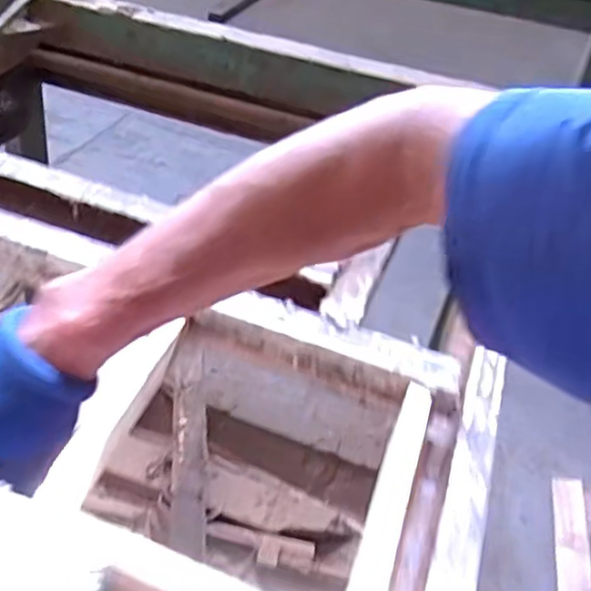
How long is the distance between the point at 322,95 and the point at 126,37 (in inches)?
13.84

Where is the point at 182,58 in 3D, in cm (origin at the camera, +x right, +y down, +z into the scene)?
(-18.9, -39.6, 112.4)

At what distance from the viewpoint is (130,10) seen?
1118 mm

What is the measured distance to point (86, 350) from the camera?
0.343 meters

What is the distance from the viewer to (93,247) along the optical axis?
0.701m

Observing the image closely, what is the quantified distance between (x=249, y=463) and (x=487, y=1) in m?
1.124

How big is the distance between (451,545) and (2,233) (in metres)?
0.520

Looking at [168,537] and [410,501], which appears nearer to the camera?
[410,501]

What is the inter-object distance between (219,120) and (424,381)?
0.912 meters

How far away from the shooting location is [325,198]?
35.6cm

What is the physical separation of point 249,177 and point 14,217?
461 millimetres

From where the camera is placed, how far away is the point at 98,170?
2.790m

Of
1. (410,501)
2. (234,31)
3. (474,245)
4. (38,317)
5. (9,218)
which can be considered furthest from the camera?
(234,31)

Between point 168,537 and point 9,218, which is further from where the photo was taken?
point 168,537

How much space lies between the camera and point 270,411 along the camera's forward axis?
1.740 m

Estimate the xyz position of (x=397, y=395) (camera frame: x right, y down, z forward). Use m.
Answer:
(0.092, 0.091, 0.645)

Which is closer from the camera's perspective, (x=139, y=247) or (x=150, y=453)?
(x=139, y=247)

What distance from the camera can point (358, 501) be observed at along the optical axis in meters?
1.605

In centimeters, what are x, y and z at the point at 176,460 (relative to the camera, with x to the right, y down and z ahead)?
(-25.1, 34.3, 143.1)

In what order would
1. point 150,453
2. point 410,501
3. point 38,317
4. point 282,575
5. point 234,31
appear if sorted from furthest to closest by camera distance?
1. point 150,453
2. point 282,575
3. point 234,31
4. point 410,501
5. point 38,317

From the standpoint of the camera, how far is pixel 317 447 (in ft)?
5.634

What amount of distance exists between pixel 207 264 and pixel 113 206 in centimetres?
42.1

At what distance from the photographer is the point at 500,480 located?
5.834 feet
